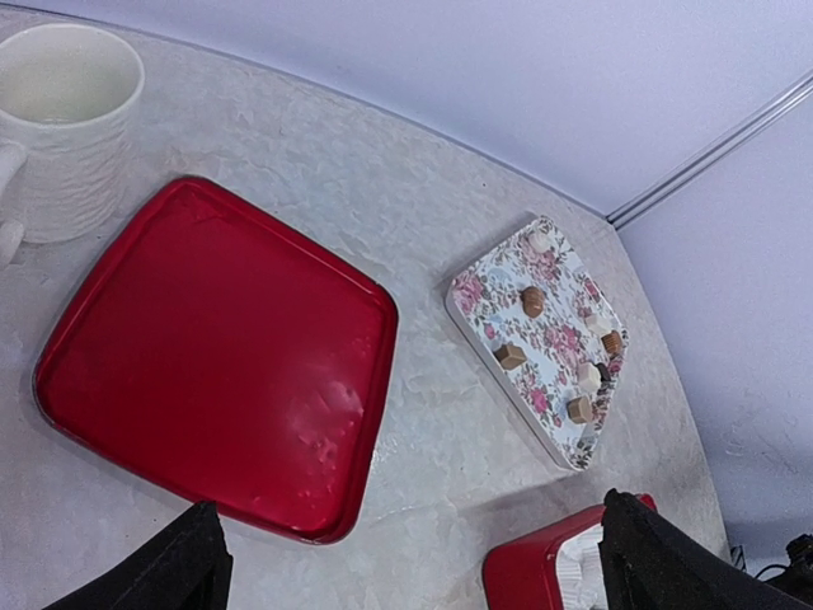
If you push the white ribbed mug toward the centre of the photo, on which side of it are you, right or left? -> left
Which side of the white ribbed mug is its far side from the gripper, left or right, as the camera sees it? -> left
